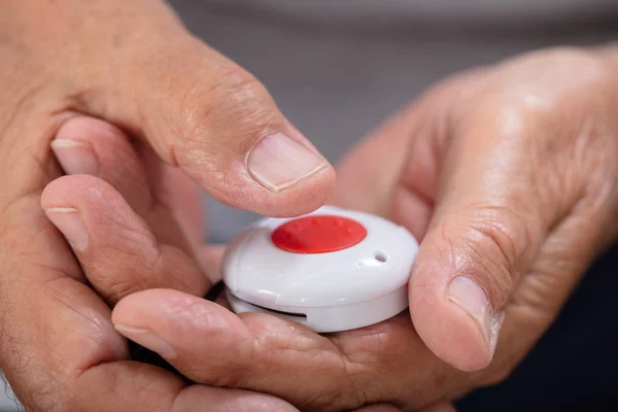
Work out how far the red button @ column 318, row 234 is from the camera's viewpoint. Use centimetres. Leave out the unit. 24
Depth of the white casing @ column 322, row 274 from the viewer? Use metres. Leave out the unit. 0.23
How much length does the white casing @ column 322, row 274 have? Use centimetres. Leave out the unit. 4
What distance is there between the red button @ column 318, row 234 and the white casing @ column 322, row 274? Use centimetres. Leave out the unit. 2
